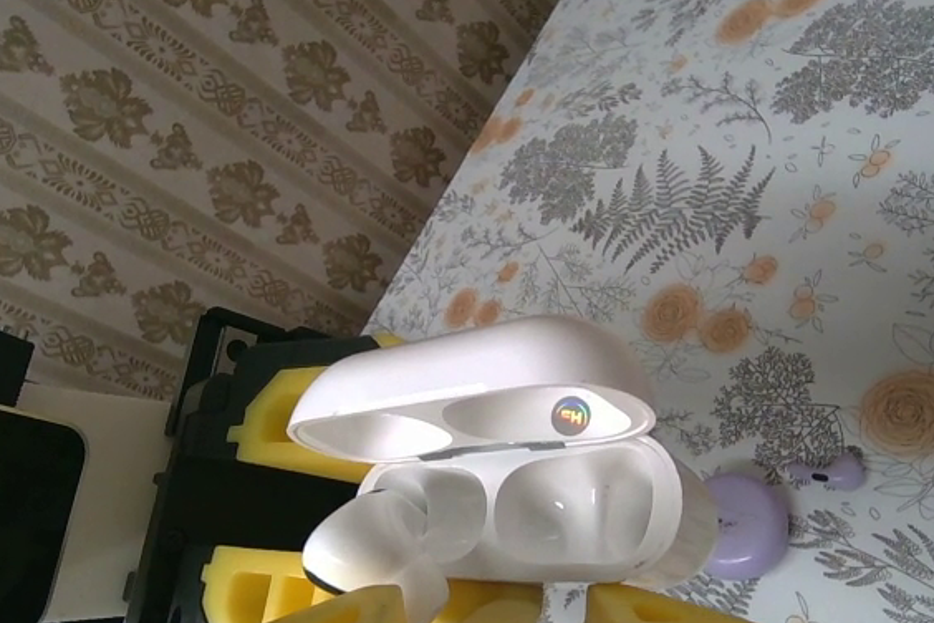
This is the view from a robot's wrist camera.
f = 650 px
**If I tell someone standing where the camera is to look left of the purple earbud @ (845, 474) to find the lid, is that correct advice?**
yes

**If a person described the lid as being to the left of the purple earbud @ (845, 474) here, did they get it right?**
yes

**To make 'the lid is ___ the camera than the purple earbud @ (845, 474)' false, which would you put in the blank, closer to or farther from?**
farther from

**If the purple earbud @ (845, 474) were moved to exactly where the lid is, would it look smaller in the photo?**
no

